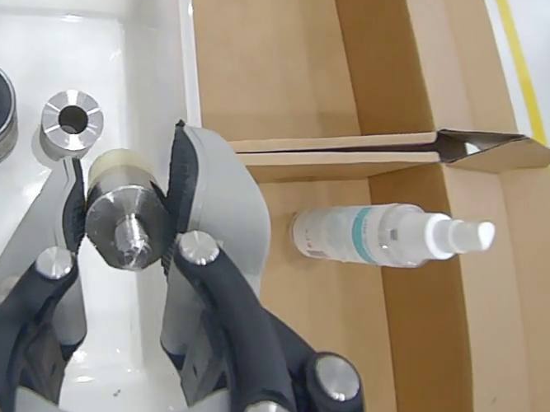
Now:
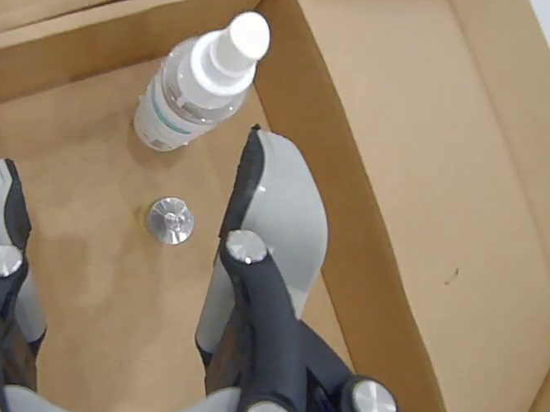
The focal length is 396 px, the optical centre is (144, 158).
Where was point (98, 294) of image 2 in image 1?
hidden
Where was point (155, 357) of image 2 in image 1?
out of view
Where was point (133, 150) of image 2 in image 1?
[284, 248]
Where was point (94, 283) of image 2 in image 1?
hidden
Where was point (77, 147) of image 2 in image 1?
hidden
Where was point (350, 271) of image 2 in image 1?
[424, 382]
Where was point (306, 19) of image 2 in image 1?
[447, 195]
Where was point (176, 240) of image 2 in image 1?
hidden
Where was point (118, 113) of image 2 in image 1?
[280, 216]
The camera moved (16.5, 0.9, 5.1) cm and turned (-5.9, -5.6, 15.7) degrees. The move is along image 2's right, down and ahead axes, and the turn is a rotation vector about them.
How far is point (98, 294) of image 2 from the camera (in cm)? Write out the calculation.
Match in image 1: hidden, so can't triangulate
Depth: about 24.6 cm
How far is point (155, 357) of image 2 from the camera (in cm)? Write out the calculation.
Match in image 1: out of view, so can't triangulate
Depth: about 24.6 cm
